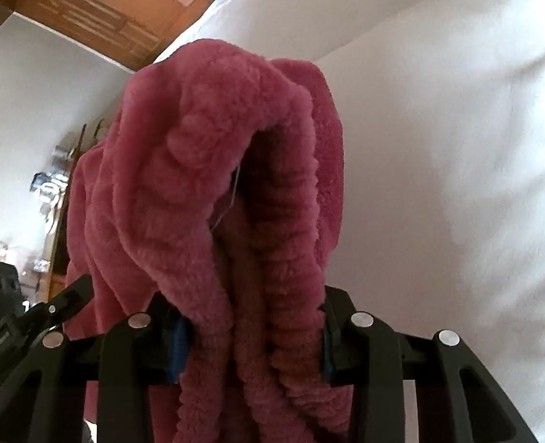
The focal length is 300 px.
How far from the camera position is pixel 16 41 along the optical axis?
1.810 meters

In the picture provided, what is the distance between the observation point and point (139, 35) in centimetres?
235.3

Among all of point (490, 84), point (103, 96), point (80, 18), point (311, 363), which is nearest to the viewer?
point (311, 363)

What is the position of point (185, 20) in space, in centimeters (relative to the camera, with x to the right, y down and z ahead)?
(-77.3, -181.8, 217.6)

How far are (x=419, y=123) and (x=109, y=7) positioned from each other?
3.056 metres

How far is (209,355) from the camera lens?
0.303ft

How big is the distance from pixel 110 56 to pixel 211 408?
3.609m

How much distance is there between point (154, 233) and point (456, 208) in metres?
0.228

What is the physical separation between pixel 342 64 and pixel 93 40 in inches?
131.32

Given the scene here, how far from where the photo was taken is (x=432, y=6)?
0.232 meters

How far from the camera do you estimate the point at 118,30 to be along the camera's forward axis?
2255 mm

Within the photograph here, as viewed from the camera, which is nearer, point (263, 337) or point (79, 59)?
point (263, 337)

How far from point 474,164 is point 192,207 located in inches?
9.07

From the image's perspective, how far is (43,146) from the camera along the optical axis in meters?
2.148

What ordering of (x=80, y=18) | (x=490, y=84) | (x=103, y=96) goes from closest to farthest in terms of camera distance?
(x=490, y=84) < (x=80, y=18) < (x=103, y=96)

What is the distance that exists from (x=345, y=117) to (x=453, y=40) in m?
0.149

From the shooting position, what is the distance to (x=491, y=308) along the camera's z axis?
0.182 metres

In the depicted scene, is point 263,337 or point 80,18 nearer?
point 263,337

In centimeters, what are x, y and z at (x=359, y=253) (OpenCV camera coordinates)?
(8.1, 3.1, 26.7)

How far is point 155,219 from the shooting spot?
78mm

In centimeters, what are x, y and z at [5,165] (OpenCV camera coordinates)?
(-244.1, -44.3, 186.0)

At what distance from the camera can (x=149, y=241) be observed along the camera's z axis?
7.8cm

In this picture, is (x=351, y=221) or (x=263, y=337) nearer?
(x=263, y=337)
